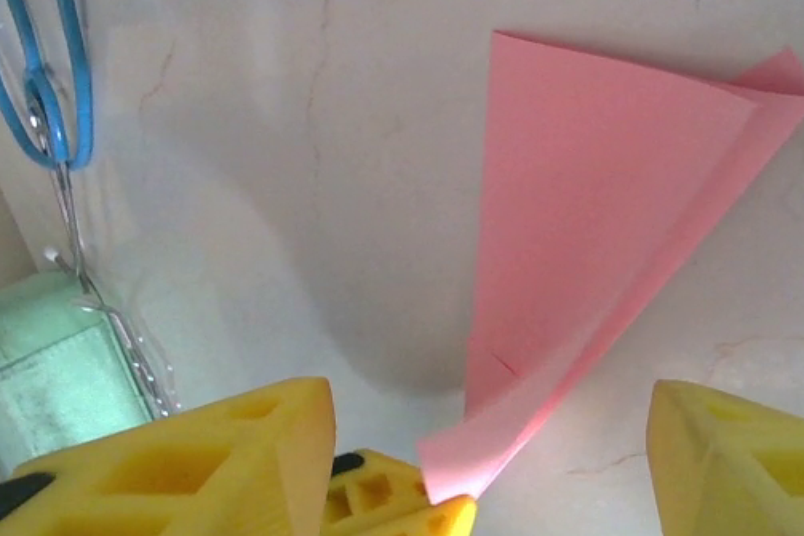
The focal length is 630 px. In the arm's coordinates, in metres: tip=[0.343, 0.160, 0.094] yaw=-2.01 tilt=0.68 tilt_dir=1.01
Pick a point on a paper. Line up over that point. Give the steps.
Paper: at (598, 200)
Spot straight below the gripper: (700, 224)
Offset right in the picture ≈ -0.028 m
Offset up in the picture ≈ -0.001 m
Picture right, in the arm's axes = (cos(yaw), sin(yaw)) = (cos(-2.01), sin(-2.01)) = (-0.425, -0.905)
Picture up, in the arm's axes = (-sin(yaw), cos(yaw)) = (0.905, -0.425)
Move = offset right × picture right + offset up × picture up = -0.028 × (-0.425, -0.905) + (-0.001) × (0.905, -0.425) = (0.011, 0.026) m
Target = tip + move = (0.343, 0.160) + (0.011, 0.026) = (0.354, 0.186) m
Length of the move = √(0.011² + 0.026²) = 0.028 m
Lined up to begin with (within 0.02 m)? 0.028 ≥ 0.02, so no
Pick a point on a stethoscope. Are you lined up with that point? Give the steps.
Stethoscope: at (80, 88)
Spot straight below the gripper: (700, 224)
Offset right in the picture ≈ -0.374 m
Offset up in the picture ≈ -0.022 m, ignoring height (the point only appears above the landing spot because of the viewpoint)
Picture right, in the arm's axes = (cos(yaw), sin(yaw)) = (cos(-2.01), sin(-2.01)) = (-0.425, -0.905)
Picture up, in the arm's axes = (-sin(yaw), cos(yaw)) = (0.905, -0.425)
Move = offset right × picture right + offset up × picture up = -0.374 × (-0.425, -0.905) + (-0.022) × (0.905, -0.425) = (0.139, 0.348) m
Target = tip + move = (0.343, 0.160) + (0.139, 0.348) = (0.482, 0.508) m
Length of the move = √(0.139² + 0.348²) = 0.375 m
Lined up (within 0.02 m)? 0.375 ≥ 0.02, so no
